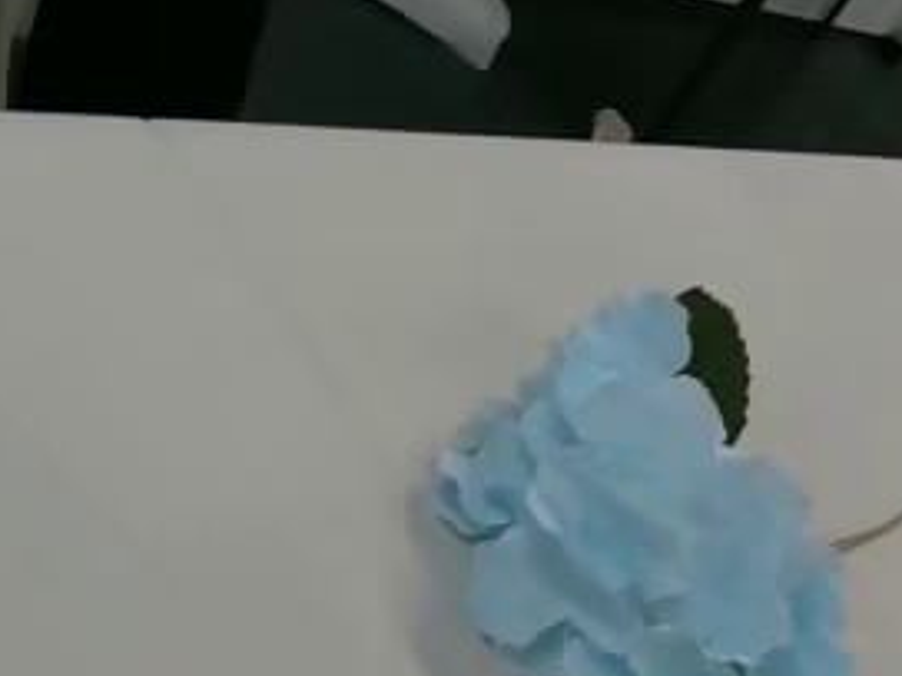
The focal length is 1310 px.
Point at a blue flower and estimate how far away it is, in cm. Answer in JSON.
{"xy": [611, 528], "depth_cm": 38.6}
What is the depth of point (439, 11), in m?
2.316
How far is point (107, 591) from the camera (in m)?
0.350
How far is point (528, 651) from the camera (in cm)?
40.4
